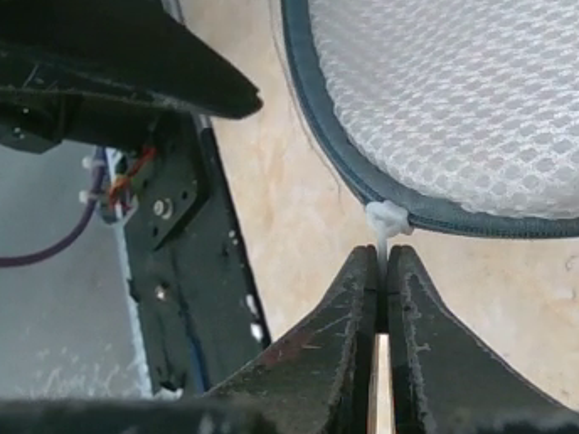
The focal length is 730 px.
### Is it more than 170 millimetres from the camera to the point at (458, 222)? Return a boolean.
False

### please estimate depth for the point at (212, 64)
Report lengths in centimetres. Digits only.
20.0

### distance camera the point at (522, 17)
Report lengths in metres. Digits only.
0.131

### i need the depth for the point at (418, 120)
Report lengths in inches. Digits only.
5.7

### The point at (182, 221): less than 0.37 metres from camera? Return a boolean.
False

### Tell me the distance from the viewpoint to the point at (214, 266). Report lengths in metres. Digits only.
0.455

